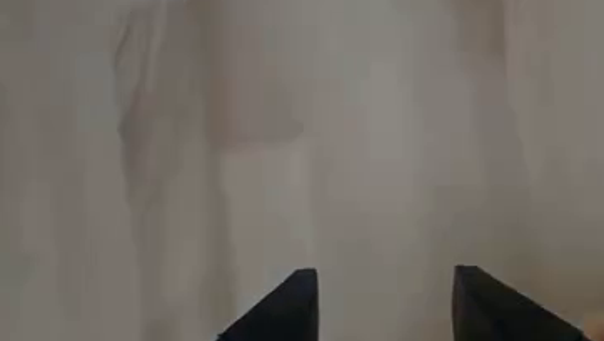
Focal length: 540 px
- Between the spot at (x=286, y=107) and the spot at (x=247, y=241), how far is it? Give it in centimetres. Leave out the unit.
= 6.5
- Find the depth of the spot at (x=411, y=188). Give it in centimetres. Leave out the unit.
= 23.7
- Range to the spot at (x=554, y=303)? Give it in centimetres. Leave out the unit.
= 21.9
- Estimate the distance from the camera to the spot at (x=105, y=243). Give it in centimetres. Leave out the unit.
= 27.2
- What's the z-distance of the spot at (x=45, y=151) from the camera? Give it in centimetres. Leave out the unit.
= 28.4
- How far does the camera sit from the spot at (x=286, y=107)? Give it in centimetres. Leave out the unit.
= 25.3
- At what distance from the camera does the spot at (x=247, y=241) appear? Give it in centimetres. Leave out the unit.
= 25.4
